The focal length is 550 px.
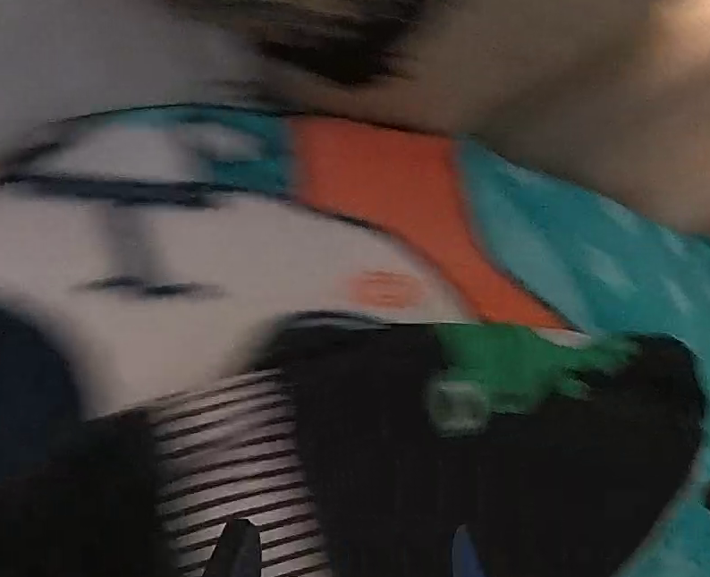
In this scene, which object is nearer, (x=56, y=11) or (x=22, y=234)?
(x=56, y=11)

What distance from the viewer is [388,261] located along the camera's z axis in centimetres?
31.2

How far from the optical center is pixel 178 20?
0.243m

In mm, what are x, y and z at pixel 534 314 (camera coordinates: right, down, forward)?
(123, 15, 364)

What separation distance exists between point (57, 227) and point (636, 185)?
56.7 cm

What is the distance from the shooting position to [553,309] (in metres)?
0.381

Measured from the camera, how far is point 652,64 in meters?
0.388

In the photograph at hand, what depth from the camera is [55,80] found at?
206mm

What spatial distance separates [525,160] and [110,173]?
38.0cm

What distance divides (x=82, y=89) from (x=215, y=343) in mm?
137

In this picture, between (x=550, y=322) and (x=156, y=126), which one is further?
(x=550, y=322)

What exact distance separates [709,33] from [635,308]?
0.261 metres

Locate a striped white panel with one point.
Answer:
[273,539]

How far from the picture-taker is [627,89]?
41.5 centimetres

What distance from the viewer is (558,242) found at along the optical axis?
0.436 metres

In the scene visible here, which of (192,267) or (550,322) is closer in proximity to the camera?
(192,267)

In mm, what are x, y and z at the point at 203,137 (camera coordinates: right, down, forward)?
(-83, -86, 291)

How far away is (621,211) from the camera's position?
1.835 ft

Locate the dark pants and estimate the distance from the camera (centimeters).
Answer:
[503,468], 26.5 centimeters
